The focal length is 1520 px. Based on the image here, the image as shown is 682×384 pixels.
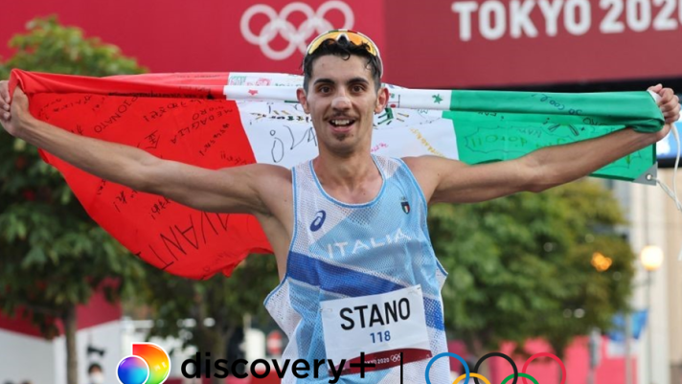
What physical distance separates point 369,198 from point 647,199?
166 feet

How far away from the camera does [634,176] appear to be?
21.6 ft

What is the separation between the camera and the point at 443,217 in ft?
80.9

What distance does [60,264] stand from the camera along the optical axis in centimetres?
1491

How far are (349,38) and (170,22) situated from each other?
27.4ft

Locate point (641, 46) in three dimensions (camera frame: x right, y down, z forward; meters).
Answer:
(2.45, -1.19, 12.45)

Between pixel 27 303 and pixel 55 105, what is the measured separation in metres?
9.85

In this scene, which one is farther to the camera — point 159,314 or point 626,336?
point 626,336

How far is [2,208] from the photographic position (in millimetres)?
15234

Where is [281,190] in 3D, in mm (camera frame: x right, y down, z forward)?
(-207, -7, 5262)

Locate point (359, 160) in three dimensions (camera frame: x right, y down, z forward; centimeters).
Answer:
(6, -11, 520)

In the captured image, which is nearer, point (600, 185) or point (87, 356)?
point (87, 356)

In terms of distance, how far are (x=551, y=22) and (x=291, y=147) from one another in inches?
252

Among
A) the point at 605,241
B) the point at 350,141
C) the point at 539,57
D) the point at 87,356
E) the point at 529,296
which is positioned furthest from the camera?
the point at 605,241

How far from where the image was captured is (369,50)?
16.8 ft

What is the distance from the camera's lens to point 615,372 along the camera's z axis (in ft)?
183

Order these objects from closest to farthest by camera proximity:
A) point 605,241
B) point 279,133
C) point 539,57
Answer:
point 279,133 < point 539,57 < point 605,241

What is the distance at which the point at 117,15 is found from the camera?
1369 cm

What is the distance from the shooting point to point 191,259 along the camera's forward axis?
6488 mm

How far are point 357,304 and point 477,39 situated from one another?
7887 mm

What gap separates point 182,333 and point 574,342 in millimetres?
23248

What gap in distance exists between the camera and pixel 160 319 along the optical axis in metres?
19.9

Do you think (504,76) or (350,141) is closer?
(350,141)
